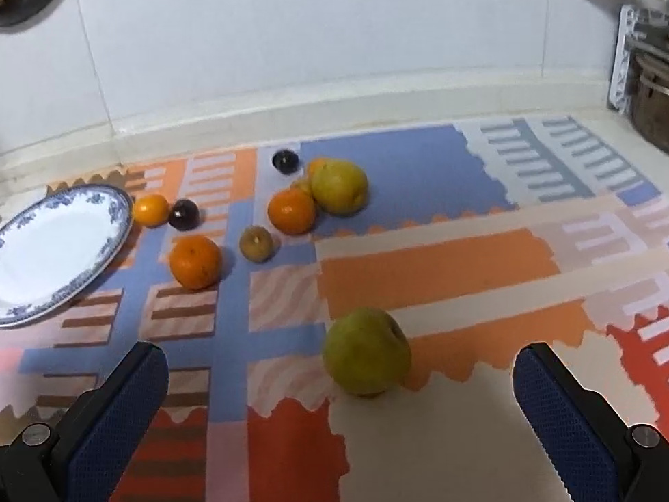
Prompt: The arm sets a ruler down so it separates the green pear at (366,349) from the orange at (195,256). Which side of the ruler is the green pear on in the image, right or left?
Response: Right

Prompt: If the photo were rotated 180 degrees, which side of the green pear would the orange at (195,256) be on, left or right?
Response: Right

Prompt: Where should a text box go to avoid covering the blue-and-white plate at (59,244), left or right?
Response: Right

